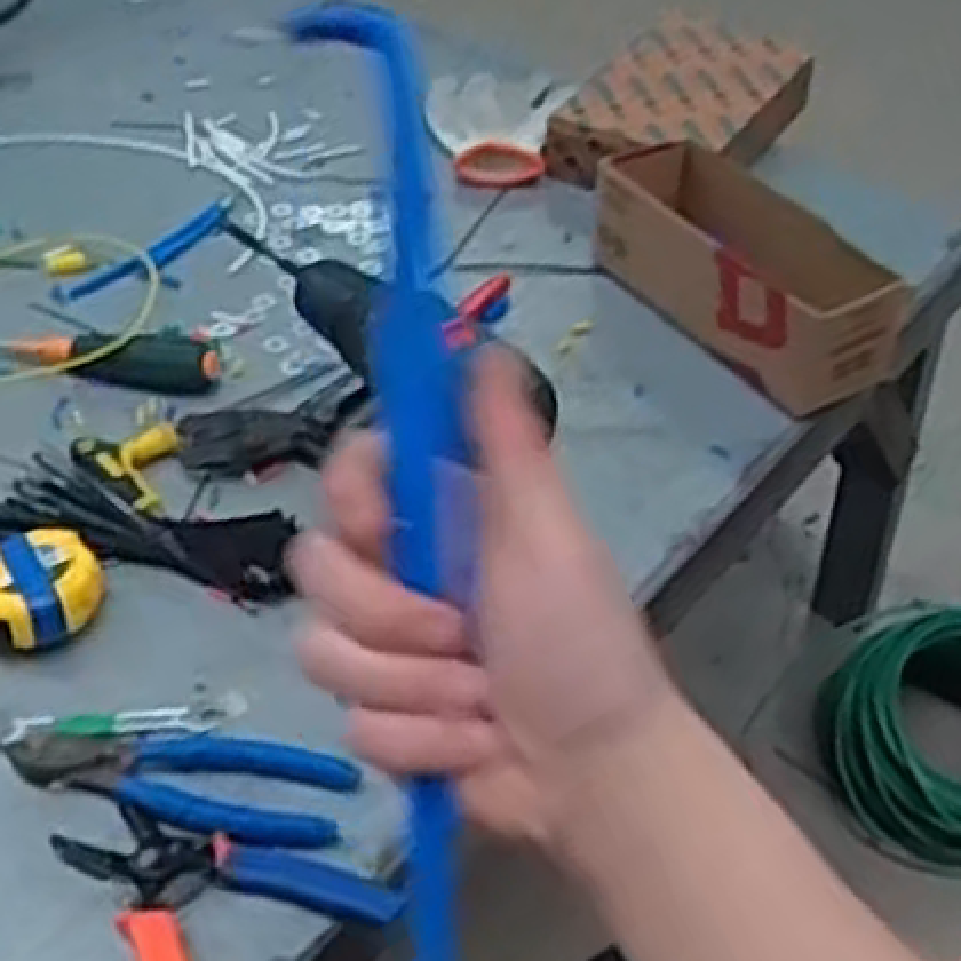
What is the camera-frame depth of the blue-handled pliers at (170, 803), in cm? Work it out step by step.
Edges: (7, 758), (332, 820)
Real span parallel to the image plane ≈ 15.8 cm
Span in the image = √((332 − 7)² + (820 − 758)²) = 331 px
Focal length ≈ 1530 px
Depth = focal length × real span ÷ span in the image = 1530 × 15.8 ÷ 331 = 73.0 cm
